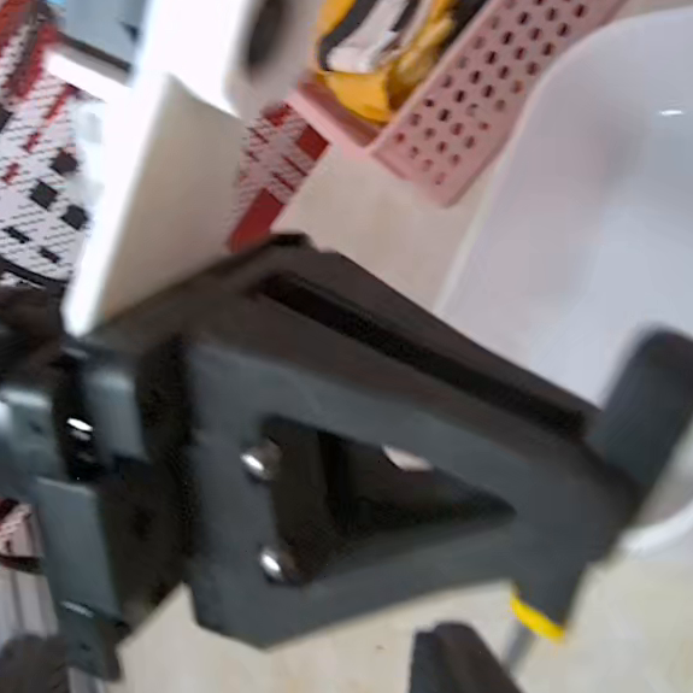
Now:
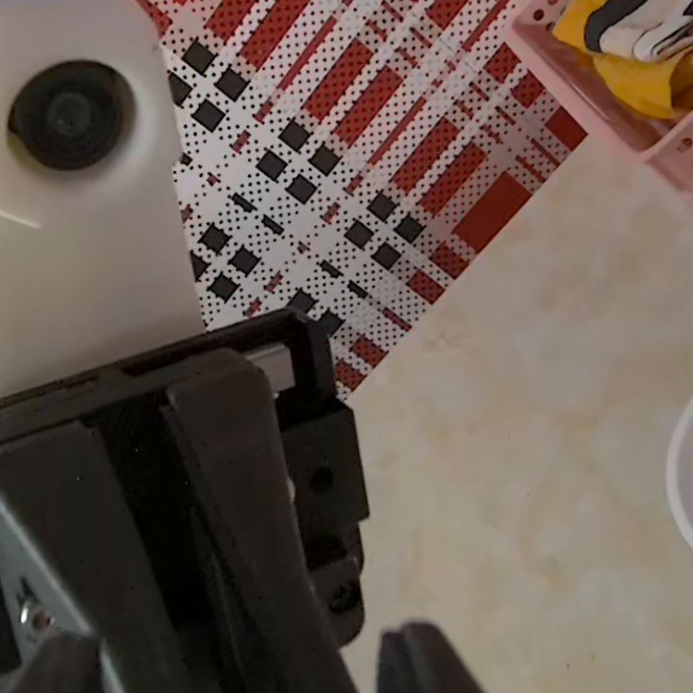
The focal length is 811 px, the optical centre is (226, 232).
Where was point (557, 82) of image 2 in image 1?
[300, 100]
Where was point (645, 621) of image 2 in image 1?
hidden
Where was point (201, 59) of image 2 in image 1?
out of view
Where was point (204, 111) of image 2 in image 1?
out of view
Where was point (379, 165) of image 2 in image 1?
hidden
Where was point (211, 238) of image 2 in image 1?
out of view
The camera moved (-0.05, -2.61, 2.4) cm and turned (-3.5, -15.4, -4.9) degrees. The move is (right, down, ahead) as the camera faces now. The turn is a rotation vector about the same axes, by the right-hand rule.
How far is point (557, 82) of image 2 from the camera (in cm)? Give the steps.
In image 1: (300, 100)
Lens distortion: small, but non-square pixels can throw off triangulation
Depth ~ 56.0 cm
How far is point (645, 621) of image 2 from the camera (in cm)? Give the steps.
In image 1: hidden, so can't triangulate
Depth ~ 39.4 cm
